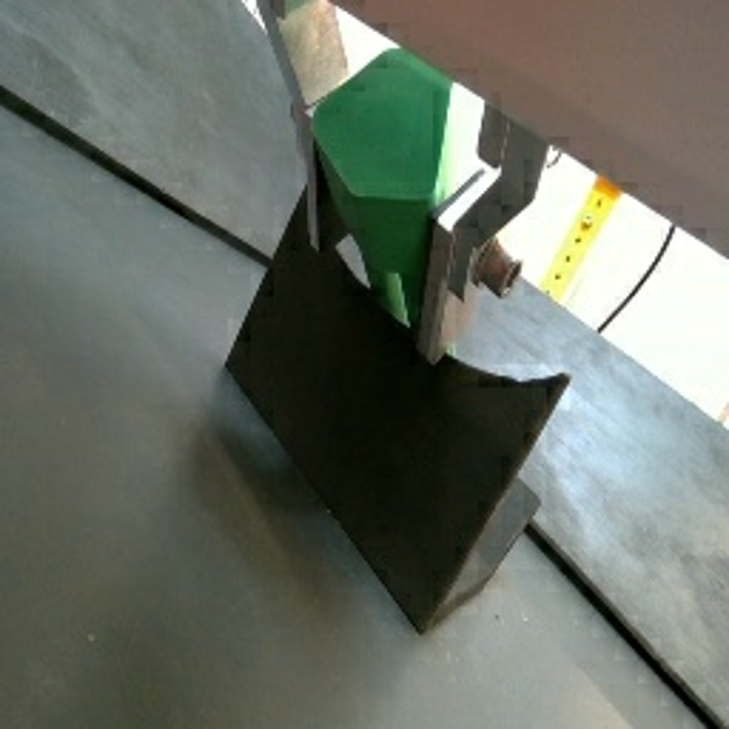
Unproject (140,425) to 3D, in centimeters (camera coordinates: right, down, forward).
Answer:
(-6.1, 1.2, 12.6)

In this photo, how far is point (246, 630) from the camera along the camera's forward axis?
96 millimetres

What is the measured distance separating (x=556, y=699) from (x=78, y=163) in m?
0.348

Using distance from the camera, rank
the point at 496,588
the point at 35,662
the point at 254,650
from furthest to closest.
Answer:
1. the point at 496,588
2. the point at 254,650
3. the point at 35,662

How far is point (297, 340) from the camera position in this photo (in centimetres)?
18.1

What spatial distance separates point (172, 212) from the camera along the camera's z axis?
37.4cm

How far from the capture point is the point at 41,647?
0.222 feet

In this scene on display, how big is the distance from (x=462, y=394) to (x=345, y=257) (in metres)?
0.379

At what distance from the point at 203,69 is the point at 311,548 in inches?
15.38

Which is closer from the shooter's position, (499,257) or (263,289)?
(499,257)

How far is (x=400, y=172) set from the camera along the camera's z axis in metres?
0.115

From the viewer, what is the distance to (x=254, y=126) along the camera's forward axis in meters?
0.464

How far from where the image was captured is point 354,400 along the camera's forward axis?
0.164 meters

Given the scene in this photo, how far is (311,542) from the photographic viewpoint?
139mm

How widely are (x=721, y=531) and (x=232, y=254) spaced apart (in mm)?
431

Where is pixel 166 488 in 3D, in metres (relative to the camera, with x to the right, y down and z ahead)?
(-0.048, 0.023, 0.113)

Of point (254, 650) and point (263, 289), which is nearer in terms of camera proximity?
point (254, 650)

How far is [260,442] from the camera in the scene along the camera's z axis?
0.166 m

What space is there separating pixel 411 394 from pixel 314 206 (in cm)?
5.7

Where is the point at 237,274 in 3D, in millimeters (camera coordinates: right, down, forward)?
(-94, -55, 354)

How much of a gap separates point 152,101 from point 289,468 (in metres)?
0.305

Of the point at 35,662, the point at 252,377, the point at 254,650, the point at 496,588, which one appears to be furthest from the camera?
the point at 496,588

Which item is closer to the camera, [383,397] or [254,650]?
[254,650]
